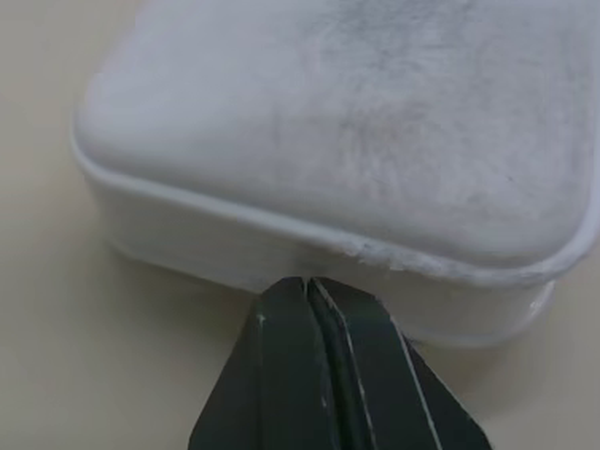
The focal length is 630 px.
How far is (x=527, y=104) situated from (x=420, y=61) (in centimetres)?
1.7

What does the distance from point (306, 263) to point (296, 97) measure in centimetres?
2.5

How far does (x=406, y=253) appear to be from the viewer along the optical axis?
87 millimetres

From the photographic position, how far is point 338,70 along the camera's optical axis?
0.326 ft

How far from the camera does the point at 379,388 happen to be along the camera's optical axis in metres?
0.06

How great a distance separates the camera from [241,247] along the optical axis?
0.10 m

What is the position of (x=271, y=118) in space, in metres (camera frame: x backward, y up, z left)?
(-0.094, 0.016, 0.004)

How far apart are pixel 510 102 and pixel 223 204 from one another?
4.5 centimetres

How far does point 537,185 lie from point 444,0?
0.130 ft

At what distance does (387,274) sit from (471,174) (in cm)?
1.8

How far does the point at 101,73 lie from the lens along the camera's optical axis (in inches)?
3.90

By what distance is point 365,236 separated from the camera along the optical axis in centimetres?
8.8

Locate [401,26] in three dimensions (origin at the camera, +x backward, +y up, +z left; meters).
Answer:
(-0.106, 0.032, -0.016)

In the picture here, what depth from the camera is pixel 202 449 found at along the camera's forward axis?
0.199 ft

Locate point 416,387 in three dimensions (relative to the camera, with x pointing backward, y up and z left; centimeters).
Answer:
(-6.6, -1.7, -1.2)

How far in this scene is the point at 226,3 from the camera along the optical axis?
0.357 feet

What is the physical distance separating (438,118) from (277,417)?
53 mm

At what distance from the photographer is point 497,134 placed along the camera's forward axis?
93mm
